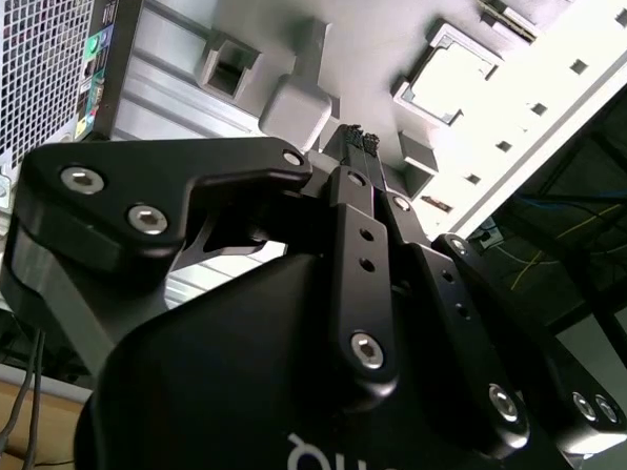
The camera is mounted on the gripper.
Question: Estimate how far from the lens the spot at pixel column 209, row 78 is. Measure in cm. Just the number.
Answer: 29.6

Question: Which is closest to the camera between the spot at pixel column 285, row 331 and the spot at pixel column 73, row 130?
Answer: spot at pixel column 285, row 331

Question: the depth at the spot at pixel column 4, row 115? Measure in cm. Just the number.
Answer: 21.2

